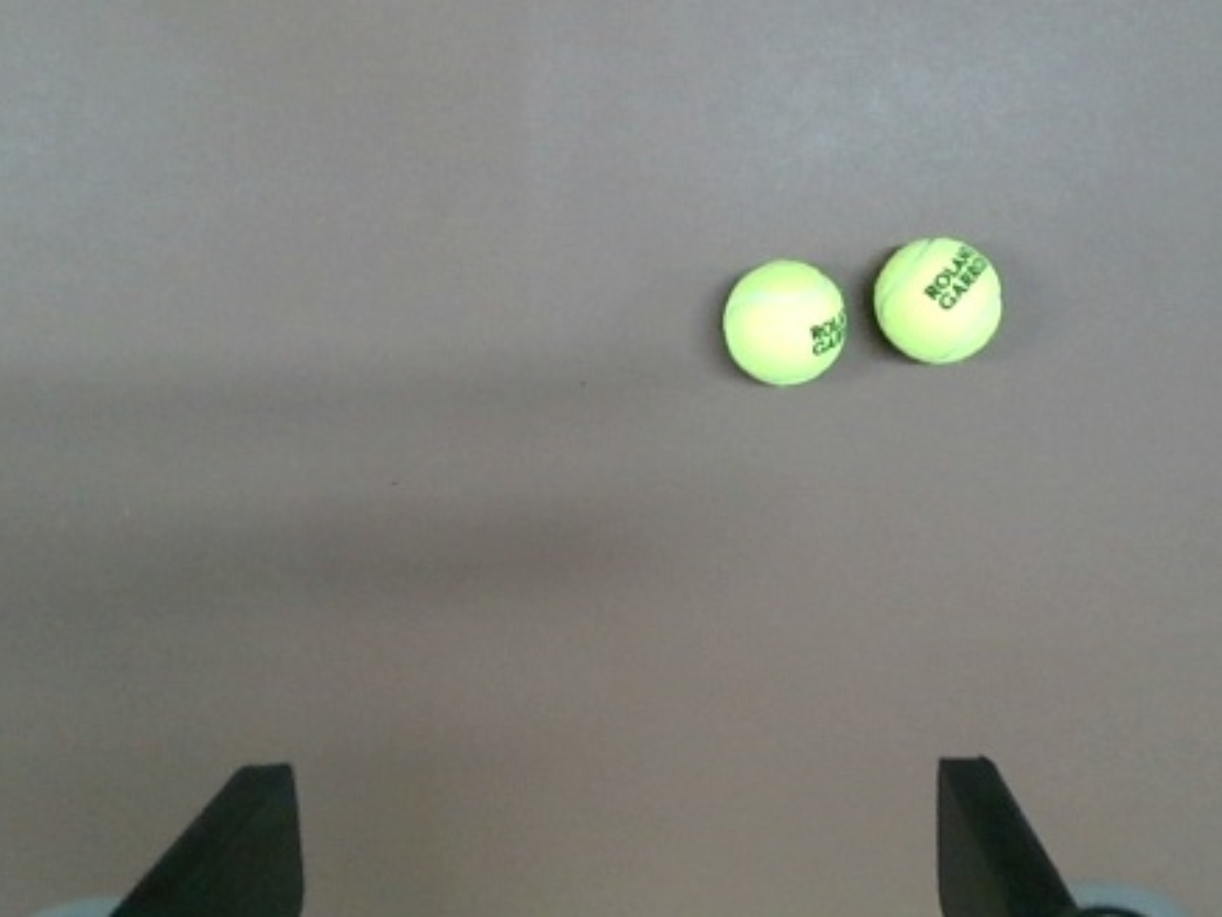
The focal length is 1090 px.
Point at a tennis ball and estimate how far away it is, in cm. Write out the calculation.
Location: (786, 309)
Edges: (784, 262), (784, 385)
Apparent span = 385 - 262 = 123 px
Actual span ≈ 6.7 cm
Depth = focal length · actual span / apparent span = 1090 · 6.7 / 123 = 59.4 cm
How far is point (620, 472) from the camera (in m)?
0.651
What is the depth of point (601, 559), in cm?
66.0
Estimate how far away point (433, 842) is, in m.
0.692
